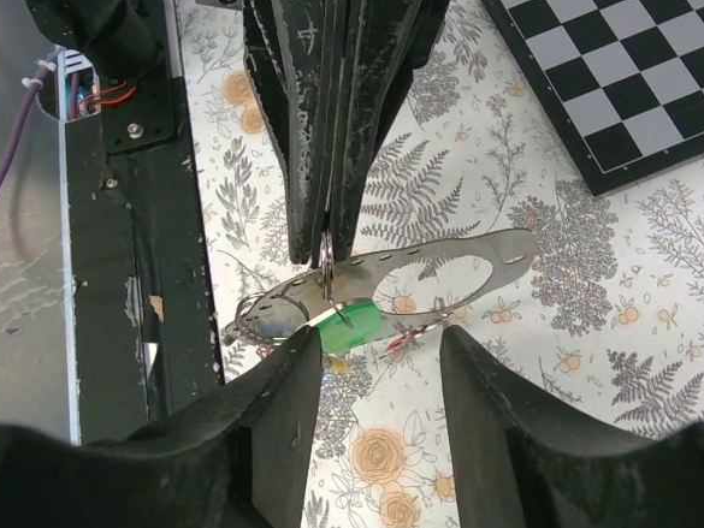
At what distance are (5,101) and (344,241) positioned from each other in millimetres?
565

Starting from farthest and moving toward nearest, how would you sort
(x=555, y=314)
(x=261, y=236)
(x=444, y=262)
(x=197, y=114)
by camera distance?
(x=197, y=114) > (x=261, y=236) > (x=444, y=262) > (x=555, y=314)

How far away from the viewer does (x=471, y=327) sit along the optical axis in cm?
40.5

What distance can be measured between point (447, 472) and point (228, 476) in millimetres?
348

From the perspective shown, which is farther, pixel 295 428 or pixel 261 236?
pixel 261 236

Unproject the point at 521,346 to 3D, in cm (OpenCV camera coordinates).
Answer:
(13.2, 6.4, 39.5)

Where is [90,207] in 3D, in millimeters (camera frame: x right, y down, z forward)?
(-238, -52, 490)

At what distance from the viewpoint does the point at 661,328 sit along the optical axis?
0.38m

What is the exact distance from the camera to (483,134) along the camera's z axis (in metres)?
0.45

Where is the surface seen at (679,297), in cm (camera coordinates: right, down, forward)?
(25.4, 2.6, 38.6)

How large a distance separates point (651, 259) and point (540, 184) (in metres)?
0.11

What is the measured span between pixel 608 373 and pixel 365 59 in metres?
0.35

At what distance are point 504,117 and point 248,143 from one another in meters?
0.23

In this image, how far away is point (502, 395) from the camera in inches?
3.59

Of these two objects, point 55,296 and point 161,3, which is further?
point 161,3

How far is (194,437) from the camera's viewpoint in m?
0.07

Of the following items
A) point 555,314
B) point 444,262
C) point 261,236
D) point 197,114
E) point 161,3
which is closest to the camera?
point 555,314

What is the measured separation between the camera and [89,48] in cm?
46.6

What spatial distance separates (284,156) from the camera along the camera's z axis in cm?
15.2

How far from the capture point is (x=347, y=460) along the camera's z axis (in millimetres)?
392

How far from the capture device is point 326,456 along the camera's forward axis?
39.5cm

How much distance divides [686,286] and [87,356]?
49.0 cm

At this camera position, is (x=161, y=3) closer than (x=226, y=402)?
No
